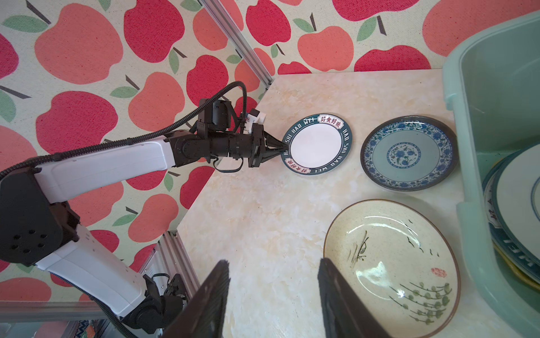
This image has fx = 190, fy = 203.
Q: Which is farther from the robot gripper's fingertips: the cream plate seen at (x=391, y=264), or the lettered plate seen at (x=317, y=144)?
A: lettered plate
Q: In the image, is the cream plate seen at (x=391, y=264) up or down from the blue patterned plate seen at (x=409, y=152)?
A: down
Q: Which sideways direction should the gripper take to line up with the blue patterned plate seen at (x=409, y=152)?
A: right
